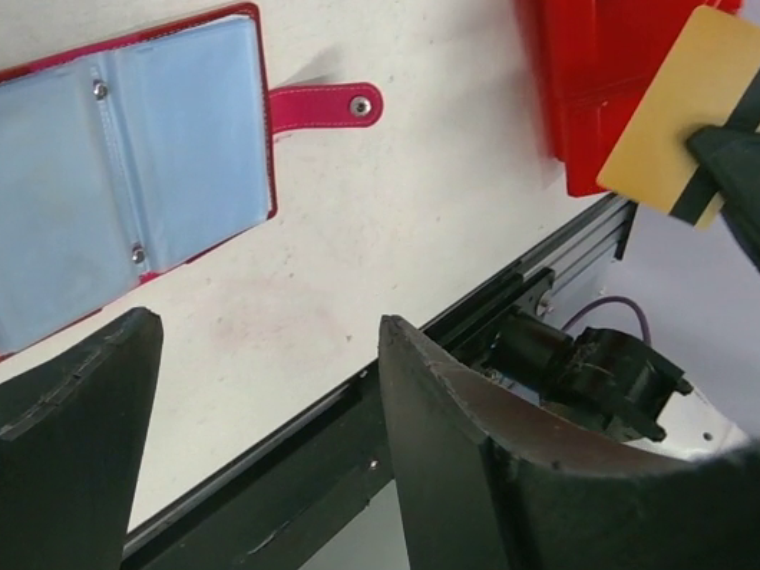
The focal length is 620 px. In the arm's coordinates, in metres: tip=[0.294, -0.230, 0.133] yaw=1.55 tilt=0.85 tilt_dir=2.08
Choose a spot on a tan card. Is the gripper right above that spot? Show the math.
Tan card: pixel (687, 119)
Going straight down, the gripper lands at: (52, 191)
Error right in the image: about 0.230 m
Error up in the image: about 0.010 m
Image right, in the arm's axes = (cos(yaw), sin(yaw)) = (cos(1.55), sin(1.55)) = (0.021, 1.000)
Image up, in the arm's axes = (-sin(yaw), cos(yaw)) = (-1.000, 0.021)
Move = error right * image right + error up * image up = 0.230 * (0.021, 1.000) + 0.010 * (-1.000, 0.021) = (-0.005, 0.230) m
New position = tip + move = (0.294, -0.230) + (-0.005, 0.230) = (0.289, 0.000) m
Distance to move = sqrt((-0.005)^2 + 0.230^2) = 0.230 m
Lined up (within 0.02 m)? 0.230 >= 0.02, so no
